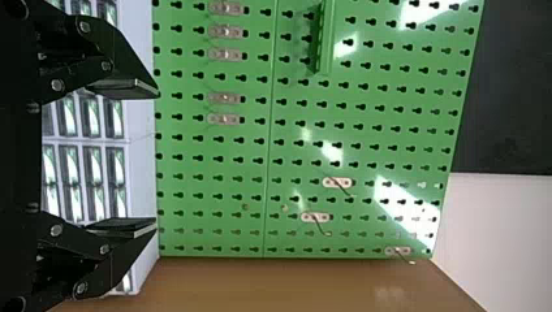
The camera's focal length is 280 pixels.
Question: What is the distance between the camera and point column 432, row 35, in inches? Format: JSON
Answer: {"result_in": 27.3}

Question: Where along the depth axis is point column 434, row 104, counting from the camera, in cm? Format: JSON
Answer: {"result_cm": 73.4}

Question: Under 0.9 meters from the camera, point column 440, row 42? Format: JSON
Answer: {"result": true}

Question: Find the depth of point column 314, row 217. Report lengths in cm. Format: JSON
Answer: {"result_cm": 78.5}

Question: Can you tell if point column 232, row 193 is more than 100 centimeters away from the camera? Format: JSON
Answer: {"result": false}

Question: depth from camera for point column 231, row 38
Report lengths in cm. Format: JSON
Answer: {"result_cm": 66.5}

